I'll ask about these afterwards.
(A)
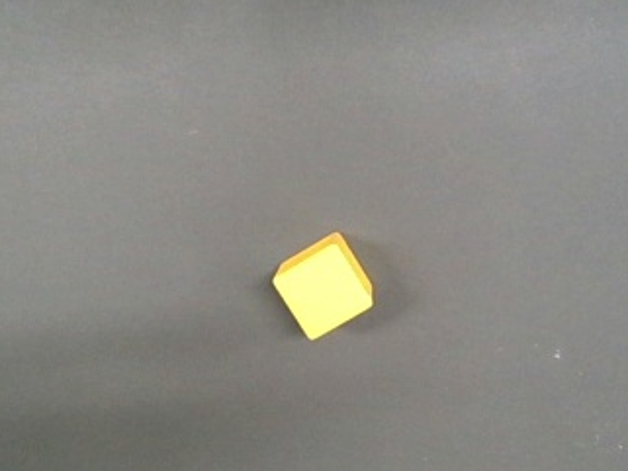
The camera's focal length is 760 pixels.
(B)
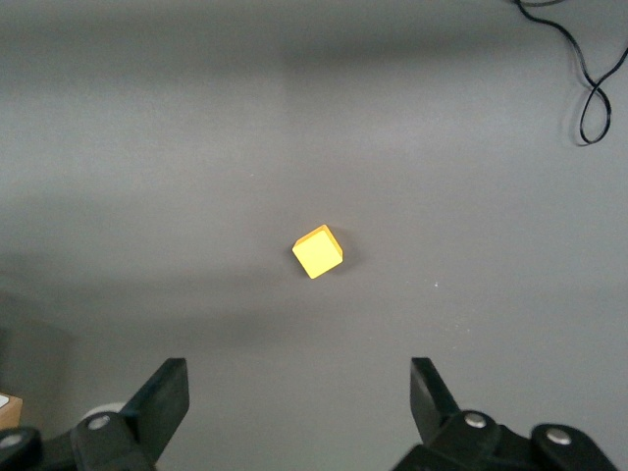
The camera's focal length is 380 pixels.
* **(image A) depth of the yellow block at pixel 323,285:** 51 centimeters
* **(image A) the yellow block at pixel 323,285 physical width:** 6 centimeters
